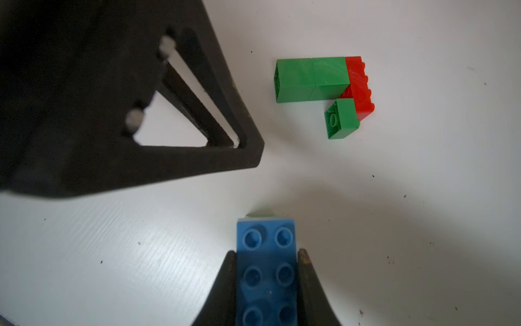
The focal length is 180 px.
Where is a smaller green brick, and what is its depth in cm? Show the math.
Pixel: (342, 122)
Edges: (325, 121), (356, 116)
Size in pixels = sqrt((356 - 325)^2 + (121 - 116)^2) = 31 px
Real size: about 3.3 cm
Distance = focal length * real size / size in pixels = 180 * 3.3 / 31 = 19.2 cm
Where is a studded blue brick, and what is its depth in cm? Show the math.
Pixel: (266, 248)
Edges: (237, 272), (296, 272)
Size in pixels = 296 - 237 = 59 px
Real size: about 2.7 cm
Distance = focal length * real size / size in pixels = 180 * 2.7 / 59 = 8.2 cm
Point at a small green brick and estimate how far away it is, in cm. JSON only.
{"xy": [294, 78], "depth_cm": 19.8}
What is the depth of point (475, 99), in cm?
25.6
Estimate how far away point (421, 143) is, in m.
0.232
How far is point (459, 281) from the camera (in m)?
0.200
